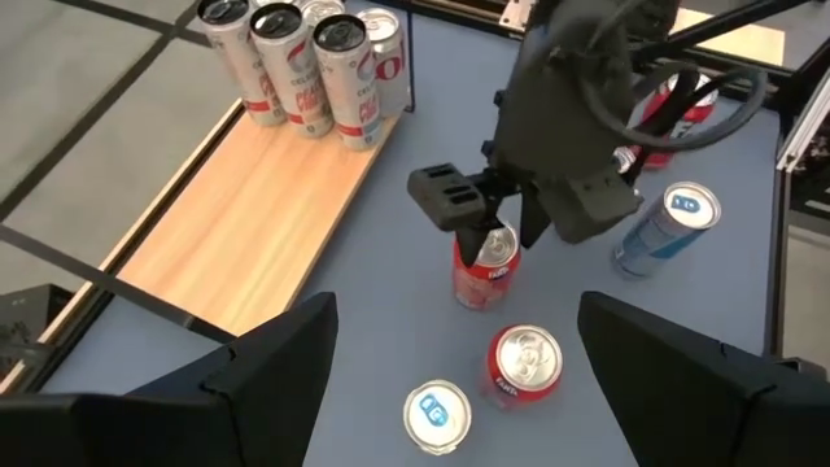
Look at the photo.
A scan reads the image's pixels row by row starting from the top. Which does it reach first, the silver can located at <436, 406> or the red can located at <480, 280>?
The red can.
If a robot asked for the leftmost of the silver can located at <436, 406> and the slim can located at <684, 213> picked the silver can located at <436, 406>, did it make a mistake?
No.
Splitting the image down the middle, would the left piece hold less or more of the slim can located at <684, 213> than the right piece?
Less.
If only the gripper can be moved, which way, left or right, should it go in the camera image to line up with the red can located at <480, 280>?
Right.
